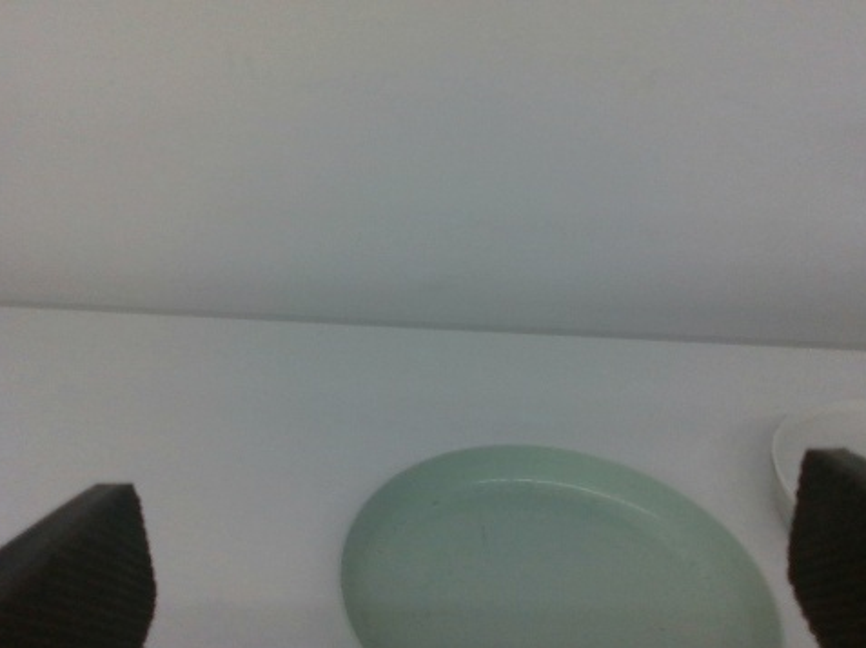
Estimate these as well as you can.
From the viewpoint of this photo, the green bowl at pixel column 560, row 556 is 382 millimetres away.
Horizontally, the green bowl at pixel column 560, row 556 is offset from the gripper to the right.
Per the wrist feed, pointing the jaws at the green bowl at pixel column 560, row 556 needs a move down.
